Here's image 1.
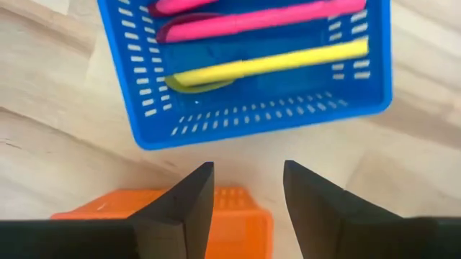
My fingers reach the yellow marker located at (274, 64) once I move 17 mm right, 43 mm up and 60 mm forward.
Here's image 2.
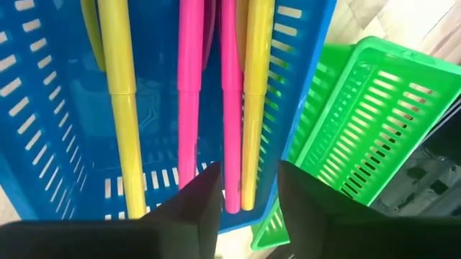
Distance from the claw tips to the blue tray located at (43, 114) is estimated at 91 mm.
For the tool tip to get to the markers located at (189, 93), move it 30 mm left, 33 mm up and 16 mm forward.
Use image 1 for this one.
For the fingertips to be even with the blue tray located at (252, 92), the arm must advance 91 mm.
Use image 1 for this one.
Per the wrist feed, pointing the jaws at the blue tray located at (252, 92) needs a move up.
